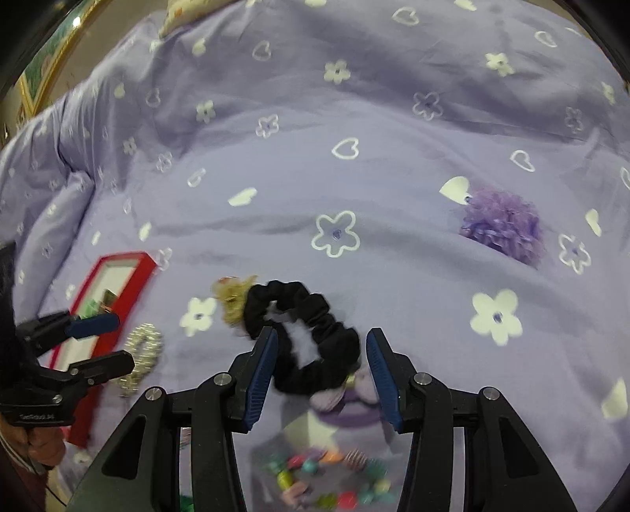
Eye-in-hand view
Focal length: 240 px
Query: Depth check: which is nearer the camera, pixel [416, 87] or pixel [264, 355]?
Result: pixel [264, 355]
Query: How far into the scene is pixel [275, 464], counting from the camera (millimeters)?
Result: 114
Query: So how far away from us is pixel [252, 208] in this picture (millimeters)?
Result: 259
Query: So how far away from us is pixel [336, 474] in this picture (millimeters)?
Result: 105
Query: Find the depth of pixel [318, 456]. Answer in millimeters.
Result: 113
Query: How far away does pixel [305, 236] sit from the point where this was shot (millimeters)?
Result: 214
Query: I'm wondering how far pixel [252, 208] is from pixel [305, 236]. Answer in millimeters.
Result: 86
